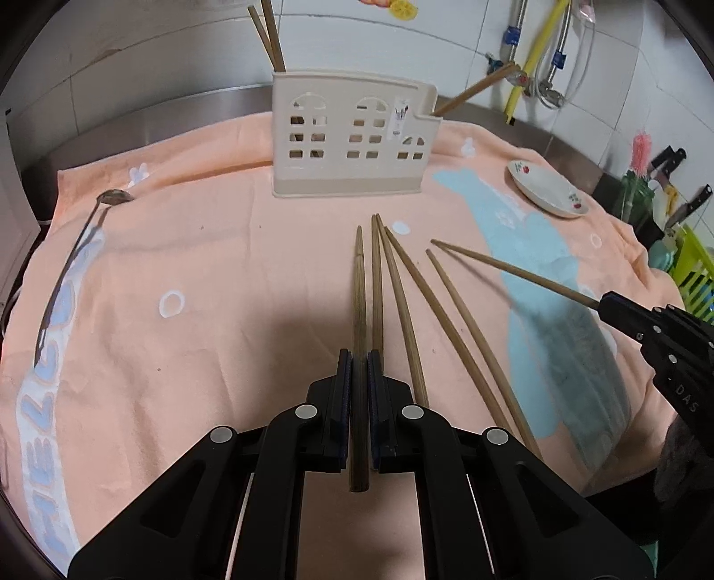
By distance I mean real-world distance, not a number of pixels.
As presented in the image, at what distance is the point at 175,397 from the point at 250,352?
0.063m

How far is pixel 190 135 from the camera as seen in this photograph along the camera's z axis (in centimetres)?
27.8

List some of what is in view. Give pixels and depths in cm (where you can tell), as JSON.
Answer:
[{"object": "chopstick", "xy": [359, 286], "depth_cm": 22.2}, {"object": "spoon", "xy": [76, 250]}]

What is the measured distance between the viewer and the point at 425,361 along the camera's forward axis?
187mm

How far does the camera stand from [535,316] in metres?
0.230

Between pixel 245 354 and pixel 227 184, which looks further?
pixel 227 184

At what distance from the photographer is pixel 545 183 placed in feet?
1.484

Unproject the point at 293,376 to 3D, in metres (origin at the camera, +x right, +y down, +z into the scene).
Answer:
(-0.042, 0.056, 0.167)

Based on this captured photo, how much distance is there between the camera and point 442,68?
339 mm

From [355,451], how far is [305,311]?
11.7 cm

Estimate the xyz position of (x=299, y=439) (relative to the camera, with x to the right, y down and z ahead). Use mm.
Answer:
(-17, 43, 69)

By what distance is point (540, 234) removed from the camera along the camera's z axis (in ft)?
1.106

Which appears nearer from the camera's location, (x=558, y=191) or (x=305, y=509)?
(x=305, y=509)

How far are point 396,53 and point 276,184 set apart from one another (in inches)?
11.25

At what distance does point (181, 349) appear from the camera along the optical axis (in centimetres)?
16.1

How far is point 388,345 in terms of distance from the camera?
19.1 cm

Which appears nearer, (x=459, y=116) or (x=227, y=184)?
(x=227, y=184)

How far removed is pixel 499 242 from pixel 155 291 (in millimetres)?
367
